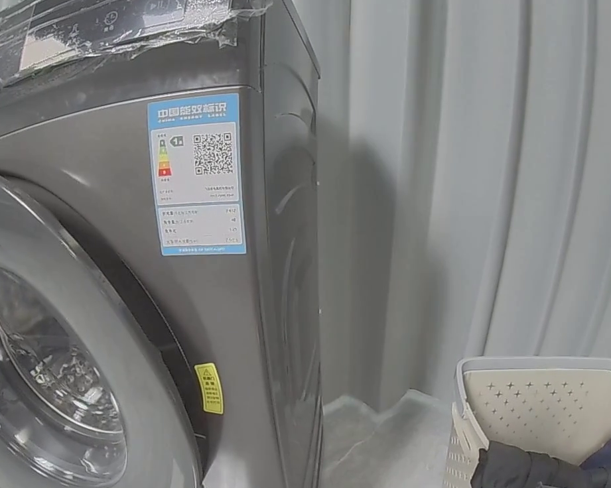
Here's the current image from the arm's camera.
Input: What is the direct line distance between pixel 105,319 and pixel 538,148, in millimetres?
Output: 889 mm.
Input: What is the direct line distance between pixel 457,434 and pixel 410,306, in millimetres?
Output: 380 mm.
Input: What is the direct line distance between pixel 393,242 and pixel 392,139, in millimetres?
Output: 219 mm.
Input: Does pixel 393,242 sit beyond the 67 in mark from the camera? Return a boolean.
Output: False
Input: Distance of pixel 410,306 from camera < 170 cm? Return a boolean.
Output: True
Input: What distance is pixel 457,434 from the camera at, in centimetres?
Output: 46.2 cm.
